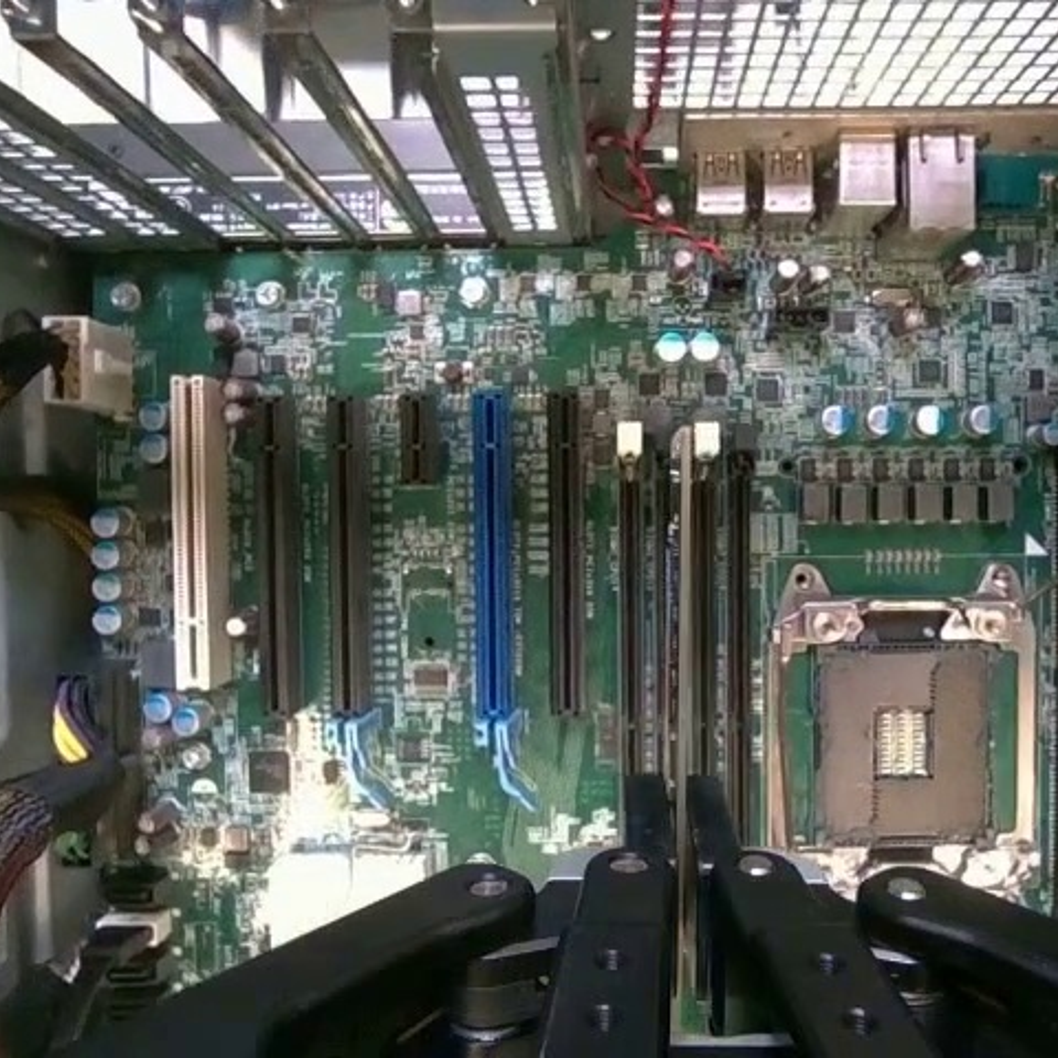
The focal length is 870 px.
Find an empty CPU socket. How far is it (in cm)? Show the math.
Location: (909, 719)
Opposite edges: (774, 722), (1034, 722)
Apparent size = 1034 - 774 = 260 px
True size ≈ 7.5 cm
Depth = focal length × true size / apparent size = 870 × 7.5 / 260 = 25.1 cm
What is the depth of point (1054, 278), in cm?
24.6
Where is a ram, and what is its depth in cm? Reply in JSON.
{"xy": [688, 618], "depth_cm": 24.4}
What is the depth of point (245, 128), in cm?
17.3
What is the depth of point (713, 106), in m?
0.21
